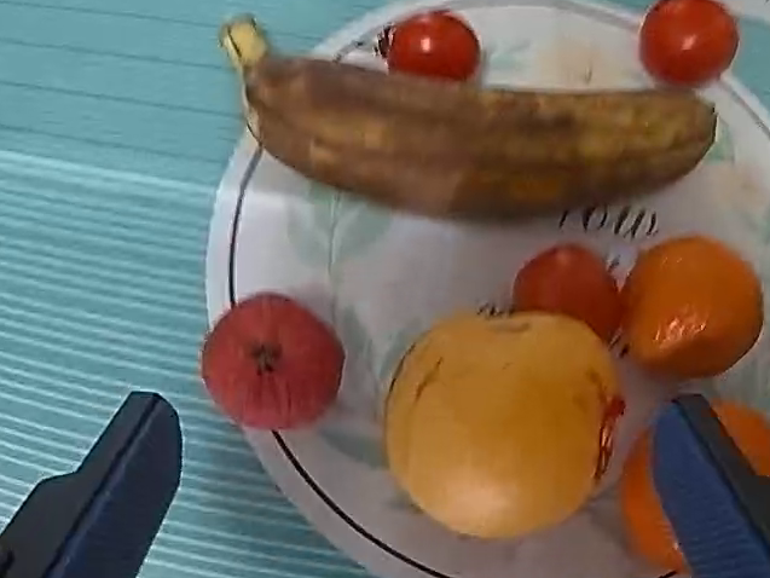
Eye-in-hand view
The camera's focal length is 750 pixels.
Where is the white plate at (x=381, y=272) vertically in the frame compared to the red fruit at (x=273, y=360), up or down?

Up.

Compared with 1.4 centimetres, is the red fruit at (x=273, y=360) narrower? True or false?

False.

